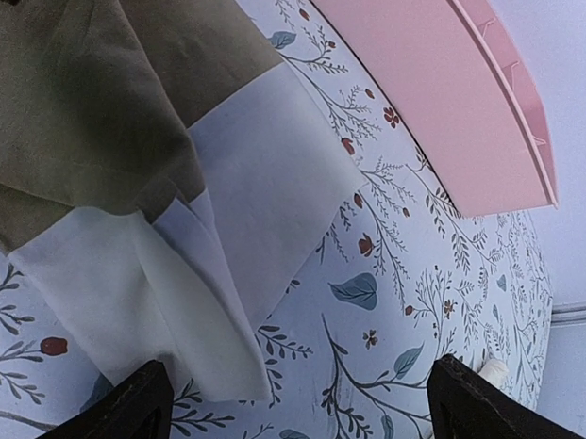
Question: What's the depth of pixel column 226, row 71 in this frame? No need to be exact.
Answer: 13 cm.

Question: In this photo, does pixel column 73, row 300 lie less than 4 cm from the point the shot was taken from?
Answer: No.

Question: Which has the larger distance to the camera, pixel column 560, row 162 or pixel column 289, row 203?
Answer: Pixel column 560, row 162.

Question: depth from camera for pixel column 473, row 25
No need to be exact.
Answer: 13 cm.

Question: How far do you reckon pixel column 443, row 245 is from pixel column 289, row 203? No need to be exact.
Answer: 14 cm.

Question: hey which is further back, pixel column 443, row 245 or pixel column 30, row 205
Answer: Pixel column 443, row 245.

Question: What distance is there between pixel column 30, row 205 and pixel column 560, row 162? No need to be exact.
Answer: 53 cm.

